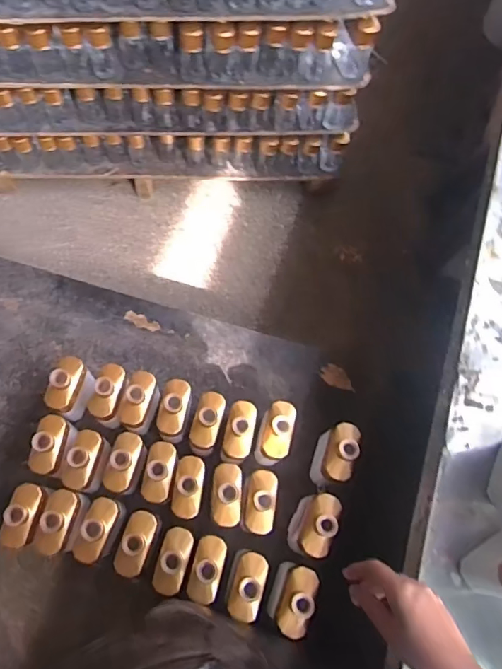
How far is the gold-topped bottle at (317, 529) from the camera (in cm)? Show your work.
Edges: (328, 493), (300, 554)
True size: about 13.4 cm
Size in the image = sqrt((328 - 300)^2 + (554 - 493)^2) = 67 px
Focal length: about 480 px
Distance = focal length * true size / size in the image = 480 * 13.4 / 67 = 96.0 cm
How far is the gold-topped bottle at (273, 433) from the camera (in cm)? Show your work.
Edges: (283, 400), (269, 466)
True size: about 14.4 cm
Size in the image = sqrt((283 - 269)^2 + (466 - 400)^2) = 67 px
Distance = focal length * true size / size in the image = 480 * 14.4 / 67 = 103.2 cm
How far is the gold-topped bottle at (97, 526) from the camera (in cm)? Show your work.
Edges: (111, 499), (81, 563)
True size: about 14.1 cm
Size in the image = sqrt((111 - 81)^2 + (563 - 499)^2) = 71 px
Distance = focal length * true size / size in the image = 480 * 14.1 / 71 = 95.3 cm
